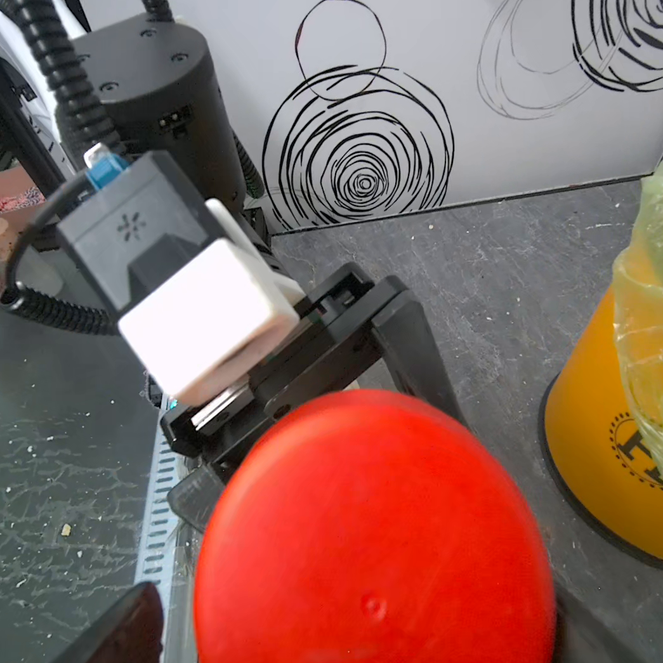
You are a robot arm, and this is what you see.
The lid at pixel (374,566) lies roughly 3 cm from the fingertips.
